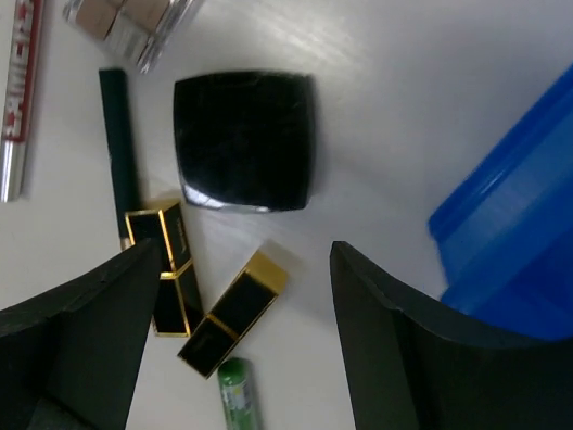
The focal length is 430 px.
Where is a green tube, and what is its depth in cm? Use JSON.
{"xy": [240, 404], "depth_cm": 24.8}
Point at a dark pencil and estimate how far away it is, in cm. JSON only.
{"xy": [121, 154], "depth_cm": 22.9}
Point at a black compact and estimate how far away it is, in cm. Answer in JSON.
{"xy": [245, 140], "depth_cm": 19.8}
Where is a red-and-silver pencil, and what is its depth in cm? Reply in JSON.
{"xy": [20, 78], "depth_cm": 23.2}
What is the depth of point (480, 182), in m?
0.179
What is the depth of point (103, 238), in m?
0.259
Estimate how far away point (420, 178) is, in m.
0.199
